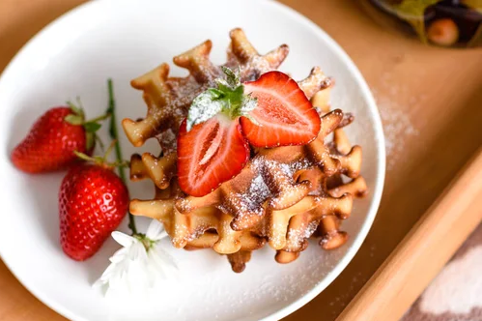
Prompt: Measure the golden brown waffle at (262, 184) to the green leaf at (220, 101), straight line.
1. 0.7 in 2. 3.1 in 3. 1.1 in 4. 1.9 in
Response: 4.

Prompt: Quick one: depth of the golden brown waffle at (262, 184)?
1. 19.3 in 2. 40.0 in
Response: 1.

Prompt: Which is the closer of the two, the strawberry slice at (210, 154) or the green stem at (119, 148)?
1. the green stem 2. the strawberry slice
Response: 2.

